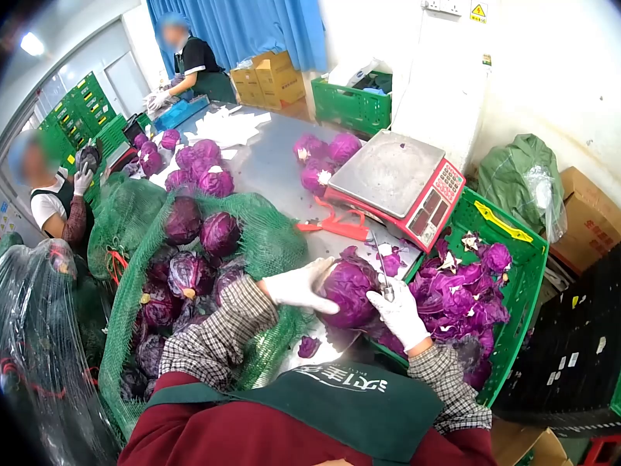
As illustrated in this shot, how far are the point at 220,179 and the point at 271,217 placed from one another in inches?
11.98

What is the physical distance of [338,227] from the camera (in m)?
0.64

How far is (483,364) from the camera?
1.643ft

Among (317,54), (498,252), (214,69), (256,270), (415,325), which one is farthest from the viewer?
(317,54)

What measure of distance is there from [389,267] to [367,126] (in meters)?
1.11

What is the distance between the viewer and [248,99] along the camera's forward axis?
2.15 meters

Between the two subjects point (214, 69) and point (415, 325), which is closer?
point (415, 325)

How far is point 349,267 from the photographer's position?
424mm

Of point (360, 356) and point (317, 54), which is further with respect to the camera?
point (317, 54)

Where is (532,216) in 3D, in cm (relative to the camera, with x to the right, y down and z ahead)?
(97.9, -7.8, 71.0)

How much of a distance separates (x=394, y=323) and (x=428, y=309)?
0.580 ft

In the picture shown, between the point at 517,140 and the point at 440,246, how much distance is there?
95.0cm

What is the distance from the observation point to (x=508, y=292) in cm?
63.5

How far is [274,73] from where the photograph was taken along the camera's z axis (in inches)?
66.49

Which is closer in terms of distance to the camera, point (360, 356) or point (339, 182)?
point (360, 356)

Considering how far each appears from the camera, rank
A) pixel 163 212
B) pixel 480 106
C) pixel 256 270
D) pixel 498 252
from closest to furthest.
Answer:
pixel 256 270 → pixel 163 212 → pixel 498 252 → pixel 480 106

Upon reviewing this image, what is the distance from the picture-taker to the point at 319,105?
1552 millimetres

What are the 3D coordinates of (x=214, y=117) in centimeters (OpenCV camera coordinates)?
(-55.7, -64.8, 116.2)

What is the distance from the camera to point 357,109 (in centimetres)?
131.5

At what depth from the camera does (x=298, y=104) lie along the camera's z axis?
2.10 m

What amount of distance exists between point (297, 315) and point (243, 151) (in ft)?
2.48

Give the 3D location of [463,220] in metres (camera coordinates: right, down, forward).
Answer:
(0.596, -0.049, 0.789)

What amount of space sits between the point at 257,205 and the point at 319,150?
301mm
